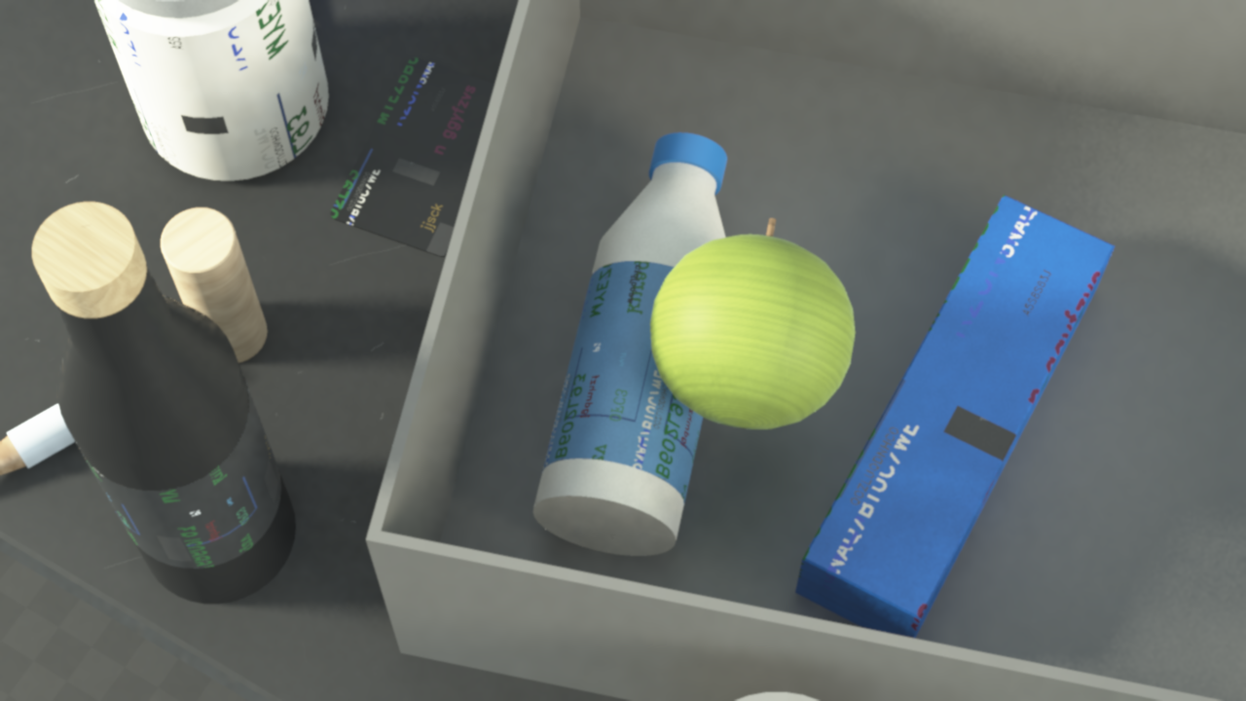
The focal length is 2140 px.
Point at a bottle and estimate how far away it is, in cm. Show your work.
Location: (163, 414)
Endpoints: (76, 441), (237, 361)
Apparent size = √((237 − 76)² + (441 − 361)²) = 180 px
Actual size ≈ 5.8 cm
Depth = focal length × actual size ÷ apparent size = 2140 × 5.8 ÷ 180 = 69.0 cm
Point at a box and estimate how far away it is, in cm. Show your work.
Location: (953, 422)
Endpoints: (897, 389), (1013, 449)
Apparent size = √((1013 − 897)² + (449 − 389)²) = 131 px
Actual size ≈ 4.9 cm
Depth = focal length × actual size ÷ apparent size = 2140 × 4.9 ÷ 131 = 80.0 cm
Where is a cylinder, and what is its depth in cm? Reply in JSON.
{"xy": [215, 276], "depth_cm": 80.2}
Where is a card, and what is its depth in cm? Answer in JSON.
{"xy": [418, 159], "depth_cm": 90.8}
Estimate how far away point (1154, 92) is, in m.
0.897
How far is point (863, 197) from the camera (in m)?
0.897
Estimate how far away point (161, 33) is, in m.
0.802
